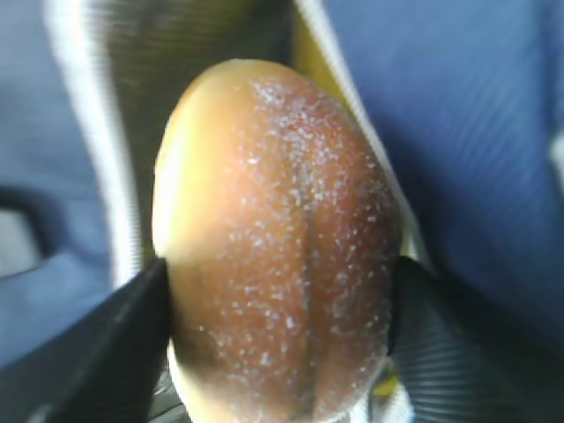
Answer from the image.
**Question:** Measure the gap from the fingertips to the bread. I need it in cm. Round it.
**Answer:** 3 cm

